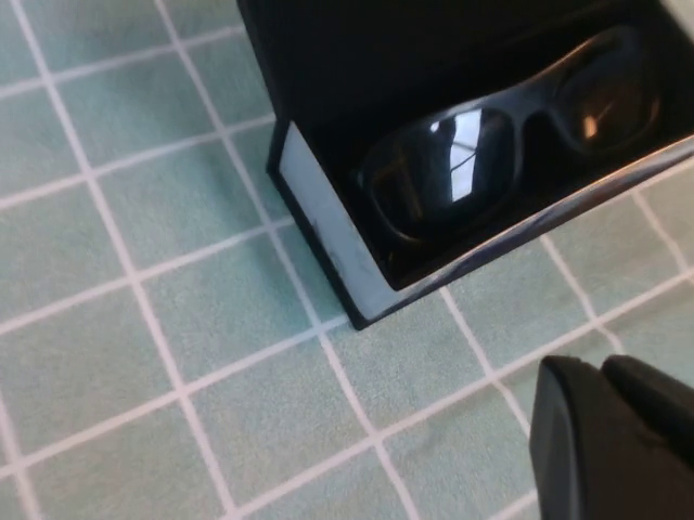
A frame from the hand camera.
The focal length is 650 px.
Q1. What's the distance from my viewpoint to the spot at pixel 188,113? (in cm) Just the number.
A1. 23.9

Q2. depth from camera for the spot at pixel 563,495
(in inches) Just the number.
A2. 2.6

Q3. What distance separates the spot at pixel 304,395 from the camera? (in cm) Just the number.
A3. 21.1

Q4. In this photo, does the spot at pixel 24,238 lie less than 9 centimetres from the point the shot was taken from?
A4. No.

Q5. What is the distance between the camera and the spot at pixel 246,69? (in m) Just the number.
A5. 0.251

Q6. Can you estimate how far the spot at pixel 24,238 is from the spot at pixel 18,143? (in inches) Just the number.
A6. 1.4

